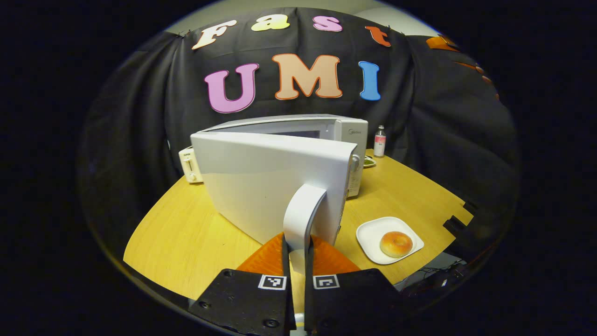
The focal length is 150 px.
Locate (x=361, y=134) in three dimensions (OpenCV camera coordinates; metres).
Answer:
(0.149, -0.098, 0.321)

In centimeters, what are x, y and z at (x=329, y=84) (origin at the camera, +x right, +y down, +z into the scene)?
(16.4, -51.9, 65.4)

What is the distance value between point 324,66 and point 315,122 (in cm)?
57.4

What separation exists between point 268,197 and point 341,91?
78.6 centimetres

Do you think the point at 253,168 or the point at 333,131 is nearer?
the point at 253,168

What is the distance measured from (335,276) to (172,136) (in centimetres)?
97.4

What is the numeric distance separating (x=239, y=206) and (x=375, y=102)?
0.93 metres

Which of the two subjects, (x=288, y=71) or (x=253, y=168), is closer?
(x=253, y=168)

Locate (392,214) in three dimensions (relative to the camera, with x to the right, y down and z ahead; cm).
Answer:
(24.5, 13.1, 32.0)

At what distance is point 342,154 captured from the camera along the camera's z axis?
100mm

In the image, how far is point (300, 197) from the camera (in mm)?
113

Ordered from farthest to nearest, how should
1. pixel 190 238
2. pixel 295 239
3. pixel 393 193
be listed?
pixel 393 193
pixel 190 238
pixel 295 239

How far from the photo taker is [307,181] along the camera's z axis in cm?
12.2

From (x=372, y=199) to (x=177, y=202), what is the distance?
2.142 feet

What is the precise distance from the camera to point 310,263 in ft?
0.29

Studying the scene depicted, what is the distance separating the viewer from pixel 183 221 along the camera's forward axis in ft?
1.01

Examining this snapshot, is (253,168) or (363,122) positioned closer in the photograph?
(253,168)

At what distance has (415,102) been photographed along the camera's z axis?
701mm

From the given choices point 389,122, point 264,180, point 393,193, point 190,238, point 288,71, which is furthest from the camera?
point 389,122

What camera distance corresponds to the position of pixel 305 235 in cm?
10.3

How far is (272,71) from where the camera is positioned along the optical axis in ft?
1.92

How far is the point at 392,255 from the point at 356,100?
2.745 feet

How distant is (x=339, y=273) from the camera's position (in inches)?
2.68
